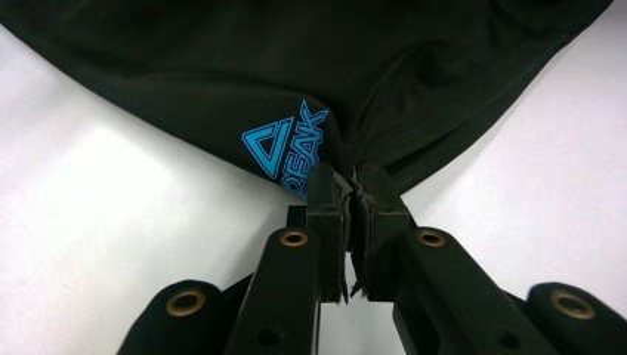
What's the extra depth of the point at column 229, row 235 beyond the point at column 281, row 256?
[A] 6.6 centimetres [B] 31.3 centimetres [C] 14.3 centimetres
A
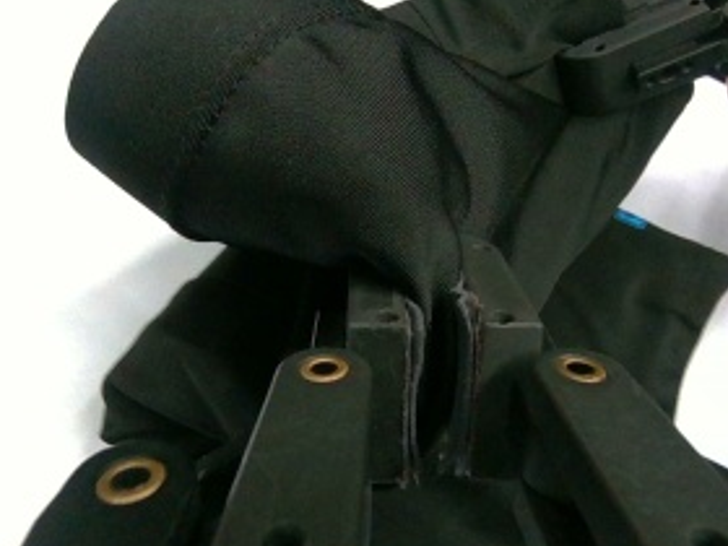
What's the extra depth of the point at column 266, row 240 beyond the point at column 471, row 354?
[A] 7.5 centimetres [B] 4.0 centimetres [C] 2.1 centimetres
C
